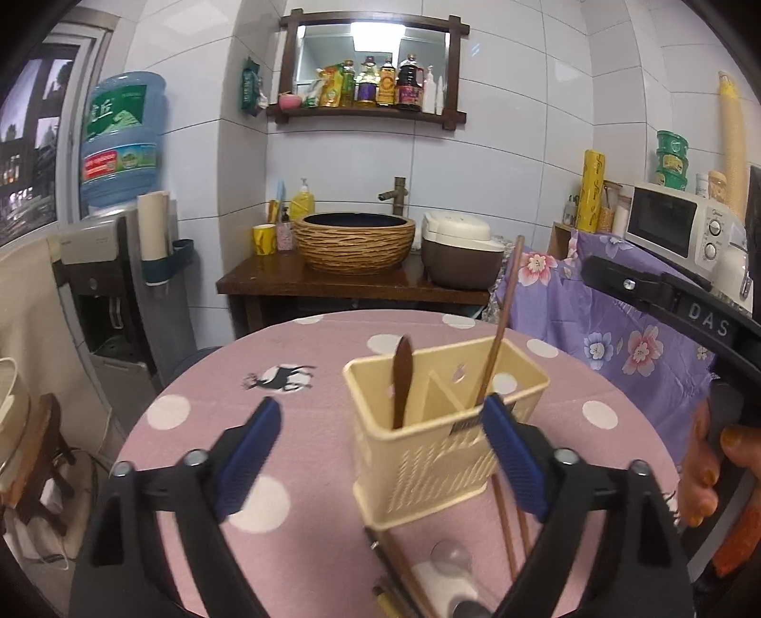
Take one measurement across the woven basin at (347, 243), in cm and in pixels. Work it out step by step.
Actual size ~ 33.1 cm
Opposite edges: (297, 242), (411, 245)
Size in pixels = sqrt((411 - 297)**2 + (245 - 242)**2) = 114 px
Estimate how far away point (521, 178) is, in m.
1.05
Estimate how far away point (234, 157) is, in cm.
73.6
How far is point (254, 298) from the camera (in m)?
0.80
